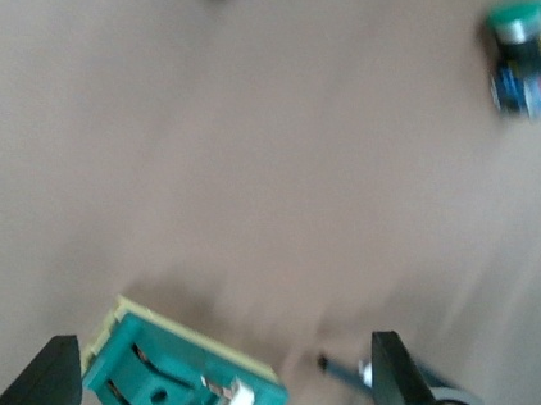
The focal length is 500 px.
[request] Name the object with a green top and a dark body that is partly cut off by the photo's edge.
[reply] A small jar or bottle
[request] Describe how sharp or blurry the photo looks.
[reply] The photo is soft and blurry, with little fine detail visible.
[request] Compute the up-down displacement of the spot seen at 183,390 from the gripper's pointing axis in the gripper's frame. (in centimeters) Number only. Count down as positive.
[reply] +6.8
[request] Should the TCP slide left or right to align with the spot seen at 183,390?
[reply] left
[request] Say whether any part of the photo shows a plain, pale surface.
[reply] Yes, most of it does.
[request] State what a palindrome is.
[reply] A palindrome is a word or phrase that reads the same forwards and backwards.
